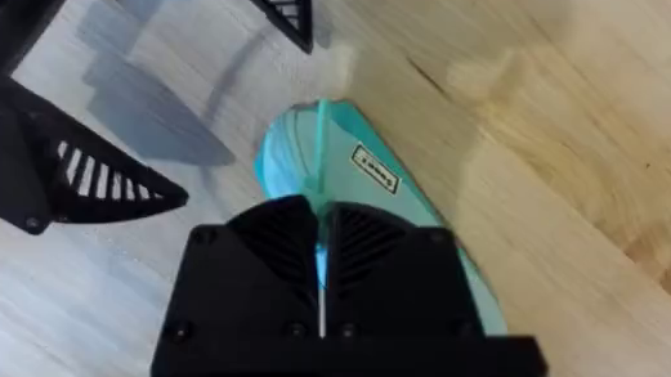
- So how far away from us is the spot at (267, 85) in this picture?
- 295 millimeters
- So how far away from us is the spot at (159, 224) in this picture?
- 325 millimeters
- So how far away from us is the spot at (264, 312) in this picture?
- 111 millimeters
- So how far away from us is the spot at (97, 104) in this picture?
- 299 millimeters
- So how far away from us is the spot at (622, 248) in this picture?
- 330 millimeters
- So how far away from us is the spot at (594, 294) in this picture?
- 341 millimeters
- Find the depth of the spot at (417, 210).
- 270 millimeters
